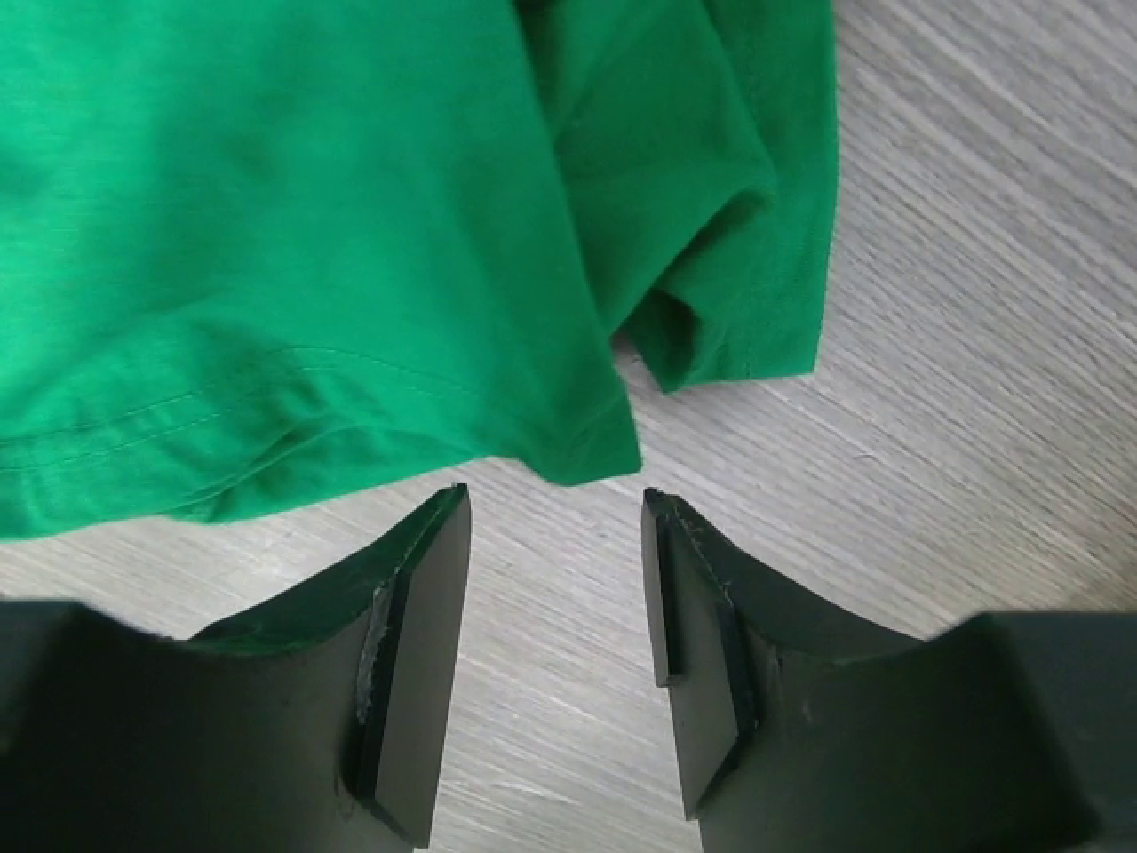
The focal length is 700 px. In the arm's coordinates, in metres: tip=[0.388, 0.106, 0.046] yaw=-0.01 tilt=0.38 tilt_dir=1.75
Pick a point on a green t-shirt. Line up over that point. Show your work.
Green t-shirt: pixel (397, 274)
Spot straight below the gripper: (570, 434)
Error right in the image: about -0.026 m
Error up in the image: about 0.054 m
Image right, in the arm's axes = (cos(yaw), sin(yaw)) = (cos(-0.01), sin(-0.01)) = (1.000, -0.010)
Image up, in the arm's axes = (-sin(yaw), cos(yaw)) = (0.010, 1.000)
Move = error right * image right + error up * image up = -0.026 * (1.000, -0.010) + 0.054 * (0.010, 1.000) = (-0.025, 0.054) m
New position = tip + move = (0.388, 0.106) + (-0.025, 0.054) = (0.363, 0.160) m
Length of the move = sqrt((-0.025)^2 + 0.054^2) = 0.060 m
Lined up before the move (within 0.02 m)? 0.060 >= 0.02, so no
